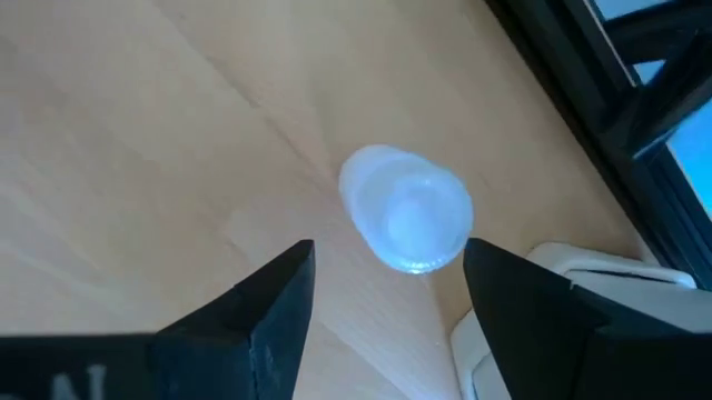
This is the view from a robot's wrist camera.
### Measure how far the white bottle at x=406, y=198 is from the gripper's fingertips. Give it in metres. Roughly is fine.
0.02 m

